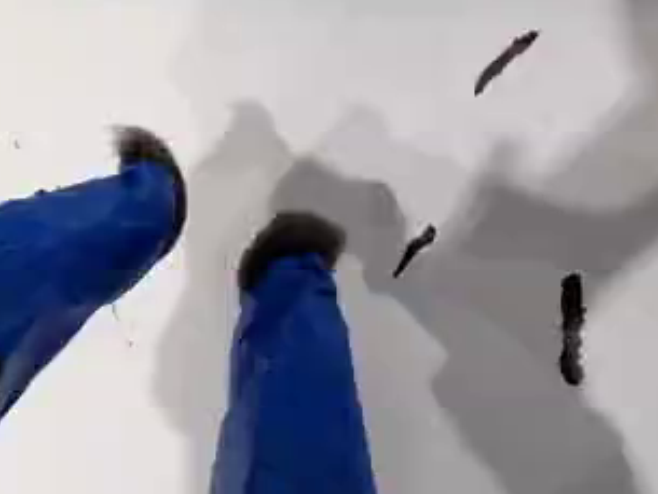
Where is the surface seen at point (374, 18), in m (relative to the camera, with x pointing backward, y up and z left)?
(-0.177, 0.037, -0.007)

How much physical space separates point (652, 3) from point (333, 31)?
0.163 feet

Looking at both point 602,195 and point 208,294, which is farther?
point 208,294

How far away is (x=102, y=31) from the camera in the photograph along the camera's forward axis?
0.197 m

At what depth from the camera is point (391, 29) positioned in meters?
0.176

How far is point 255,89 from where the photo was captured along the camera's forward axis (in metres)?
0.187

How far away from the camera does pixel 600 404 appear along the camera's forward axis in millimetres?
172

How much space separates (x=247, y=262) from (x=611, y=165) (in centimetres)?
6.5

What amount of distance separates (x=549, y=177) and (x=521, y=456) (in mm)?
47

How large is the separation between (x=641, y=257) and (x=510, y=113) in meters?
0.030

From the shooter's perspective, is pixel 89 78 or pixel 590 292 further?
pixel 89 78

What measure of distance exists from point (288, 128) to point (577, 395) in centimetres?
6.6

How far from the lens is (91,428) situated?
0.214 metres

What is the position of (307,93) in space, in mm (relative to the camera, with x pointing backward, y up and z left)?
(-184, 26, 4)

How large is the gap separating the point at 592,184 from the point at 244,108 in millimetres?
61

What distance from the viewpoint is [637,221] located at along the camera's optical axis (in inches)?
6.54

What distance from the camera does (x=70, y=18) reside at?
20.0 cm

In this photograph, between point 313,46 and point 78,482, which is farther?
point 78,482

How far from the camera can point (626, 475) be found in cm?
17.3

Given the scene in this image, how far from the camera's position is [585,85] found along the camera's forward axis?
0.545ft

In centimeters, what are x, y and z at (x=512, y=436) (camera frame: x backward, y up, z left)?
(-17.9, -3.2, -3.1)
